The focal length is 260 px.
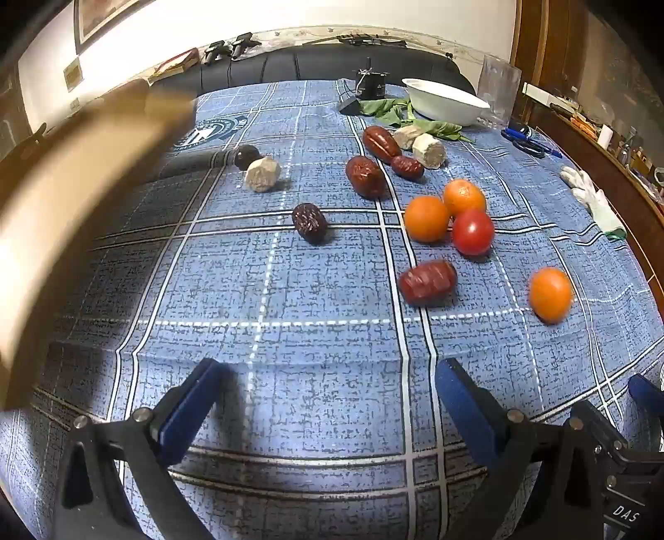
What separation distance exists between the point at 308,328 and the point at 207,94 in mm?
632

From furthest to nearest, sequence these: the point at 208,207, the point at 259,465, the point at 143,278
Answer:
the point at 208,207, the point at 143,278, the point at 259,465

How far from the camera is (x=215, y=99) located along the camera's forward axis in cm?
40.7

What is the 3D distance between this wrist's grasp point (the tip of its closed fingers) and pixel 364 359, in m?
0.025

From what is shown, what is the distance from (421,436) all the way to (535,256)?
0.530ft

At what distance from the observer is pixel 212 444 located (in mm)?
88

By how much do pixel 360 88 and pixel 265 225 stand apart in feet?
1.220

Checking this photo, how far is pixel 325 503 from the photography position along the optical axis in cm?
7.5

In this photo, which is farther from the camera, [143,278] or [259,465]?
[143,278]

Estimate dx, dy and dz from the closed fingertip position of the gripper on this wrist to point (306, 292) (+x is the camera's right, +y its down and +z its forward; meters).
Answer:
(-0.011, -0.032, 0.004)

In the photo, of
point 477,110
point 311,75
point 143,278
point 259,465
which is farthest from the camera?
point 311,75

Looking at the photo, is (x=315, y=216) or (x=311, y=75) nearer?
(x=315, y=216)

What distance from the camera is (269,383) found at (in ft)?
0.348

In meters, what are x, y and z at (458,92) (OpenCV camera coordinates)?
(0.236, -0.351, 0.316)

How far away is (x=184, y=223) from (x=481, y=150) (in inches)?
13.77

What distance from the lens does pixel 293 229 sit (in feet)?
0.536

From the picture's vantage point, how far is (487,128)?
0.311m

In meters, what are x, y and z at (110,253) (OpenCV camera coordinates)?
(-0.184, -0.028, 0.156)

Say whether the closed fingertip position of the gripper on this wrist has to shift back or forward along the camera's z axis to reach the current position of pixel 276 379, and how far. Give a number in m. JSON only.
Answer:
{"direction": "back", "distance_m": 0.023}

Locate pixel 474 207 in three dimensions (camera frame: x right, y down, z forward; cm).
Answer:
(9.9, -5.3, 14.6)

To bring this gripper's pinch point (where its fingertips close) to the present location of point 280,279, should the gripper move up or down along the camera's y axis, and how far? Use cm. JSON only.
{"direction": "up", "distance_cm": 3.8}

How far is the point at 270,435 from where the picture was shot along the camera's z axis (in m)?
0.092

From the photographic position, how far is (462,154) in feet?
0.783

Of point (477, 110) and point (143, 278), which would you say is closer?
point (143, 278)

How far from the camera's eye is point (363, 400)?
0.334ft

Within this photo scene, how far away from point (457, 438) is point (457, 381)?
0.106 ft

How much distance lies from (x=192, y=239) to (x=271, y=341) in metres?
0.100
